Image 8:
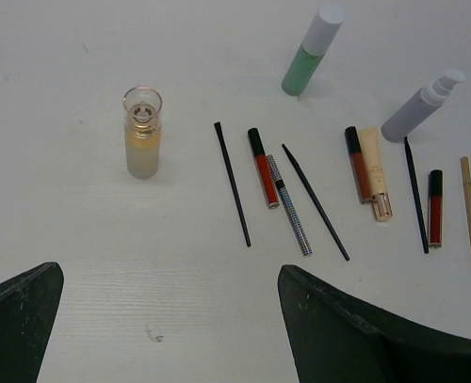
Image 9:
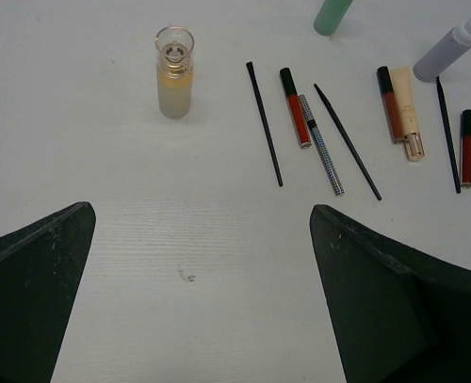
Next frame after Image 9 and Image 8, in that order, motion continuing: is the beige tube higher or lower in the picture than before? lower
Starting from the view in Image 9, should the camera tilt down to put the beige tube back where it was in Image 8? no
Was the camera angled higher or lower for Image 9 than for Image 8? lower
